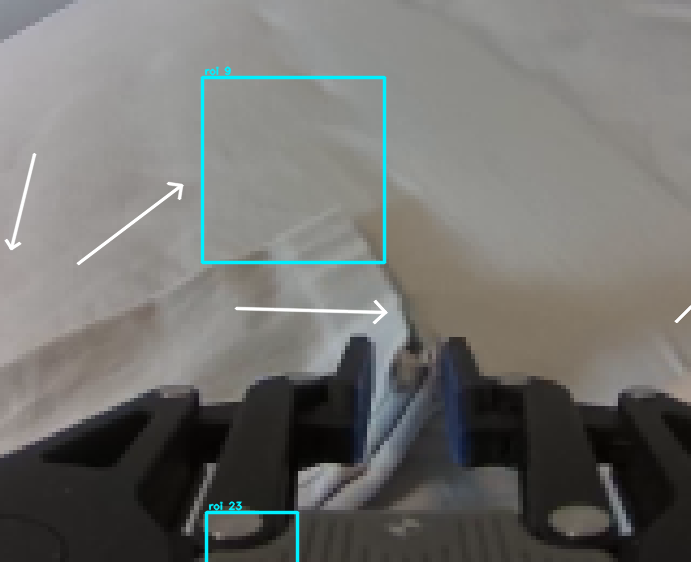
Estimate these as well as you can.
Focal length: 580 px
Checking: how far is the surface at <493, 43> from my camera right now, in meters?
0.35

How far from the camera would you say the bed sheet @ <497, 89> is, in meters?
0.31

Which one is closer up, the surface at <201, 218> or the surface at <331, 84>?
surface at <201, 218>

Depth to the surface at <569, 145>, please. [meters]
0.26

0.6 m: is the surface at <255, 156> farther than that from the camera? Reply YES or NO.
NO.

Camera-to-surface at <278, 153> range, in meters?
0.32

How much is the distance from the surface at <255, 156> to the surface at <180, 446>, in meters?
0.27

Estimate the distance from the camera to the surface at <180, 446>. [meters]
0.08

